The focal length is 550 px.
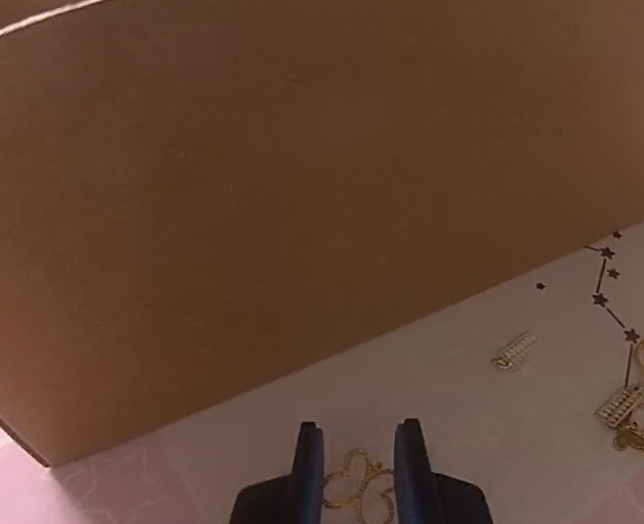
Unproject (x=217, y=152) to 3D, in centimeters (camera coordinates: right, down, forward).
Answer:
(-1.6, -1.7, 8.3)

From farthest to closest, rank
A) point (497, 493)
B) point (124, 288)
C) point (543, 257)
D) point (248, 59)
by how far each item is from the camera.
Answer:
point (543, 257), point (497, 493), point (124, 288), point (248, 59)

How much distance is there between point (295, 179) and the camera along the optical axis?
0.307 feet

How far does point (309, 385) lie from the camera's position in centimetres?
13.9

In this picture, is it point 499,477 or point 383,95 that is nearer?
point 383,95

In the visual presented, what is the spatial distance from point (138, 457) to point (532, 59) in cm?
12.8

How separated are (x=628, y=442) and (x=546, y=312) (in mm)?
46

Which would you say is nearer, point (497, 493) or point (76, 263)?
point (76, 263)

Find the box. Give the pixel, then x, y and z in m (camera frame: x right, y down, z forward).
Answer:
(306, 156), at (-0.003, -0.018, 0.091)

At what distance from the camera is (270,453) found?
127 mm

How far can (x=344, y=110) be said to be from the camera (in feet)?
0.29

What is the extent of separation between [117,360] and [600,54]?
0.400ft

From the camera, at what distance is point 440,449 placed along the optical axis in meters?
0.12

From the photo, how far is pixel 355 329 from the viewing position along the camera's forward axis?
13.9cm

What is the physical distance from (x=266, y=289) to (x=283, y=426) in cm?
4.1

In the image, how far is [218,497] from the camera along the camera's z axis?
0.12m

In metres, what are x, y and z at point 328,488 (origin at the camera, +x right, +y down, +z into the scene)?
(0.001, 0.052, 0.120)

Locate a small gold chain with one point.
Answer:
(355, 493)

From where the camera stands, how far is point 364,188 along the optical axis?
10.3 centimetres
